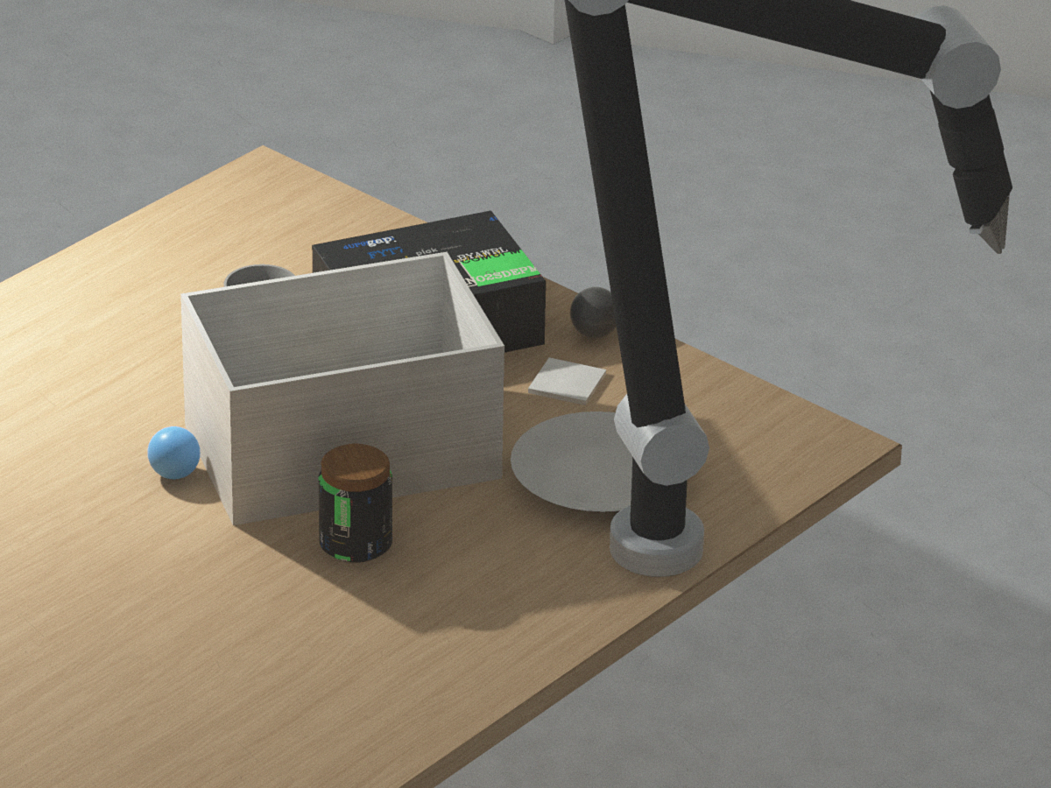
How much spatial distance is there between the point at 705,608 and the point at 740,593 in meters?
0.061

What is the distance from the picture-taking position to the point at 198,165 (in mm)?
6665

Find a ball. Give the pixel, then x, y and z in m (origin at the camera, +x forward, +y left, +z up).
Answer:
(173,453), at (4.443, 0.375, -0.063)

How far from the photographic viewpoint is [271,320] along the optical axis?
4523mm

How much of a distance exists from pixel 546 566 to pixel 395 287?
1.282 feet

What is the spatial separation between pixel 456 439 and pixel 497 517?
0.095m

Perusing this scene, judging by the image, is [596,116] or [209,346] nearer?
[596,116]

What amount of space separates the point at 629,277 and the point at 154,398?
0.700 metres

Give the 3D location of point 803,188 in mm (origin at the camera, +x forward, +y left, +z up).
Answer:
(6637, -443, 327)

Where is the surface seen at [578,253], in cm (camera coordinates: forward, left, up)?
(645.8, -8.2, 21.8)

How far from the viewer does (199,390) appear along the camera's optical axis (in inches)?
175.73

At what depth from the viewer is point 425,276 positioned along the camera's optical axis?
179.42 inches

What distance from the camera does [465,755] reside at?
4.111 m

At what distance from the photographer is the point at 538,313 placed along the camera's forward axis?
469.1 centimetres

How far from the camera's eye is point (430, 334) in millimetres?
4601

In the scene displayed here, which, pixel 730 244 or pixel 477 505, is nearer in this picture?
pixel 477 505

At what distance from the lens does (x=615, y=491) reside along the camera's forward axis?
14.657 feet

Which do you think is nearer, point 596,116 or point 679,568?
point 596,116

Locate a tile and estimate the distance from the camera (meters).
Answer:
(567, 381), 4.643 meters
